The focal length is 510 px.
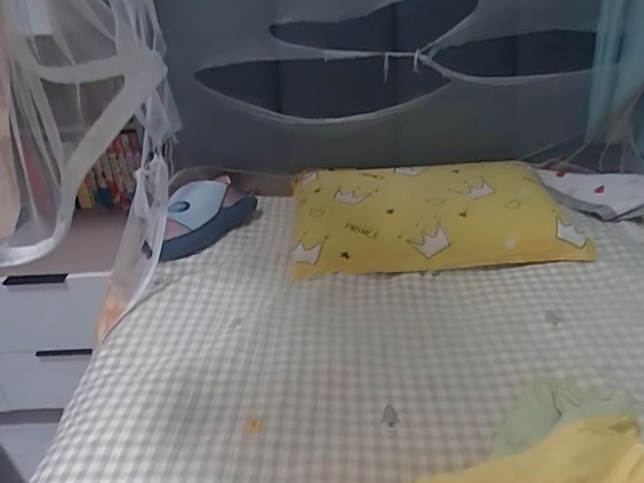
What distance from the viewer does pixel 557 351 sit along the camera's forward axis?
89.0 cm

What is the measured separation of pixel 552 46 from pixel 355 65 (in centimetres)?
36.8

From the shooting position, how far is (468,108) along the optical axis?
1.166m

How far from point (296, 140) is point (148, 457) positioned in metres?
0.731

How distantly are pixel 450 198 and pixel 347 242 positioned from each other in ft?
0.873

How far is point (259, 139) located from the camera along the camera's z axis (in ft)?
4.049

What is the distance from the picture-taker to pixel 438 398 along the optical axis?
84.3 centimetres

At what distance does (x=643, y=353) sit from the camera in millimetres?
848

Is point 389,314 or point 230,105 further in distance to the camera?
point 230,105

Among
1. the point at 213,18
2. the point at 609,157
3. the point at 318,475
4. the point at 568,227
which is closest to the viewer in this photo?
the point at 318,475

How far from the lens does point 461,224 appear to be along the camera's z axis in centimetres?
113.1

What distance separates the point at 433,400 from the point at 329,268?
1.294 feet

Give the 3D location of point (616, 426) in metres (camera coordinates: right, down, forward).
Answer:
(0.403, 0.253, 0.701)

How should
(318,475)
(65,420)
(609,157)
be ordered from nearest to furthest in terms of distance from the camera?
(318,475)
(65,420)
(609,157)

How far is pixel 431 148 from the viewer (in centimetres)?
129.7

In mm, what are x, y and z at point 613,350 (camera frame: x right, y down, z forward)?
(491, 183, 864)

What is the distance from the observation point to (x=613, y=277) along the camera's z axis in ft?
3.389

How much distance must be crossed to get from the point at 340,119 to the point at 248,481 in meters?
0.769

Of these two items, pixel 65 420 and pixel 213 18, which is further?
pixel 213 18

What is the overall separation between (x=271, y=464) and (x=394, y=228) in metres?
0.571

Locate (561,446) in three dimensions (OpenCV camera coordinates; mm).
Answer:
(305, 262, 653)

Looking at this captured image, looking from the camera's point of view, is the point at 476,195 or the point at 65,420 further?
the point at 476,195

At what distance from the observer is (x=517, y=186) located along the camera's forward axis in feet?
3.941
